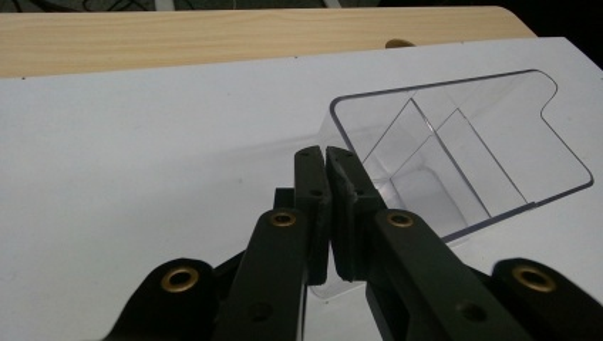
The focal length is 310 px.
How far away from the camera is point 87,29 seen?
26.5cm

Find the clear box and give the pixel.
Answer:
(461, 149)

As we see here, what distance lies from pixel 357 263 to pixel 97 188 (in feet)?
0.548

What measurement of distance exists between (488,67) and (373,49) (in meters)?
0.126

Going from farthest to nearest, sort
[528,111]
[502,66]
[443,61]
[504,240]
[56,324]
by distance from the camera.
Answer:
[502,66]
[443,61]
[504,240]
[528,111]
[56,324]

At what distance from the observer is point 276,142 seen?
0.735ft

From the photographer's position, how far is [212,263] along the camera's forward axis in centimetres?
17.4

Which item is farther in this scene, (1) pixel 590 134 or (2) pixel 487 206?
(1) pixel 590 134

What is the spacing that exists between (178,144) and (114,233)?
6.8 cm

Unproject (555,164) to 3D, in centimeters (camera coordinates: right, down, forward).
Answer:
(13.2, -0.3, 16.0)

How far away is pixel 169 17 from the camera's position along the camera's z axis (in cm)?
29.3

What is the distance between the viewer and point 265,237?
6.8 cm

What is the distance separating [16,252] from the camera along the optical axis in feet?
0.511

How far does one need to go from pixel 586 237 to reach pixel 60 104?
0.401 meters

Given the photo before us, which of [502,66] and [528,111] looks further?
[502,66]

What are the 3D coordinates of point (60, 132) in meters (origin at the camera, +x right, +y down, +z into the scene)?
(-0.152, -0.024, 0.193)

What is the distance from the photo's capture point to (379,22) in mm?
366

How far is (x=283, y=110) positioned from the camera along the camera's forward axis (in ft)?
0.790
